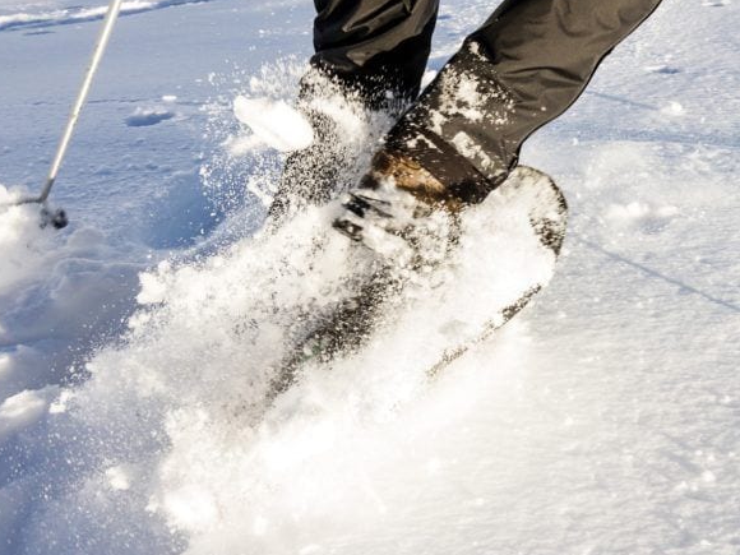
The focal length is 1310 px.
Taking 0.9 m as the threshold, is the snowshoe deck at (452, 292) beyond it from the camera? yes
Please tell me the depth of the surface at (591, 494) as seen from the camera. Somewhere near 1.53 m.
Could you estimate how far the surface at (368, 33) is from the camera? The camera is 1.95 m from the surface at (368, 33).
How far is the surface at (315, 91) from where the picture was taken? The depth is 1.97 m.
